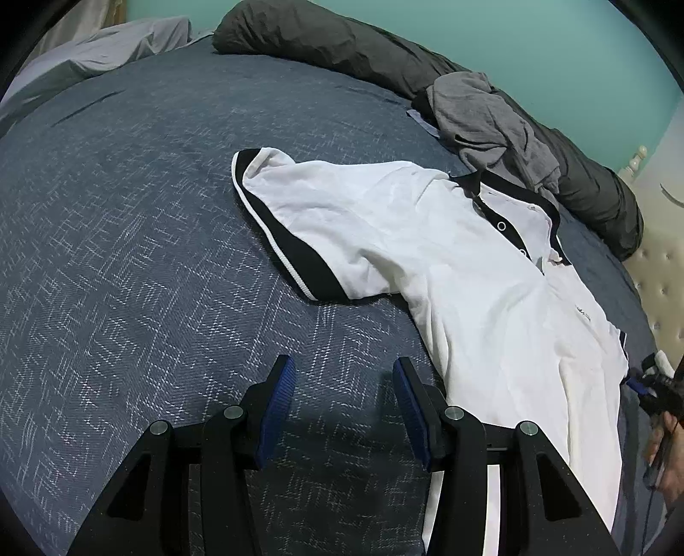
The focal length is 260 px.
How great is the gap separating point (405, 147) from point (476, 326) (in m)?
0.291

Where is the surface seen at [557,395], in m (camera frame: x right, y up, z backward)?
(0.202, -0.101, -0.170)

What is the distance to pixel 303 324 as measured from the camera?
0.462ft

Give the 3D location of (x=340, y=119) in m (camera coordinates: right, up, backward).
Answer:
(-0.003, 0.249, -0.334)

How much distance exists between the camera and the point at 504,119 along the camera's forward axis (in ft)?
1.333

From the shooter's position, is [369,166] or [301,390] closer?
[301,390]

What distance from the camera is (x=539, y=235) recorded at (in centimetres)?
33.6

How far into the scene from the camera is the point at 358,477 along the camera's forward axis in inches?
4.13

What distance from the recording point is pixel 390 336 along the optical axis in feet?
0.509

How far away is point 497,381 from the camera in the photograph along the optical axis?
0.157 metres

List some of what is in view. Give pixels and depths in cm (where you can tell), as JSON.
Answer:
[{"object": "rolled dark duvet", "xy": [321, 38]}, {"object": "blue patterned bedspread", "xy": [149, 256], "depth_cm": 12.7}, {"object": "white polo shirt", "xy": [470, 278], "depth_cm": 20.5}, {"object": "crumpled grey garment", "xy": [483, 115], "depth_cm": 40.9}]

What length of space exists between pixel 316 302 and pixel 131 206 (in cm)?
15.6

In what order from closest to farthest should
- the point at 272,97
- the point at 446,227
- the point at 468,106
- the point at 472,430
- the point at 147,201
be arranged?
the point at 472,430 → the point at 147,201 → the point at 446,227 → the point at 272,97 → the point at 468,106

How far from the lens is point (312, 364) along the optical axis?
0.429ft

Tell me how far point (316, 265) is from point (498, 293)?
0.552ft

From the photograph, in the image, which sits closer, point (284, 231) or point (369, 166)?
point (284, 231)

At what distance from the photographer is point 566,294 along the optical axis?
0.898 feet

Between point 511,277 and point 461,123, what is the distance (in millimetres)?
382
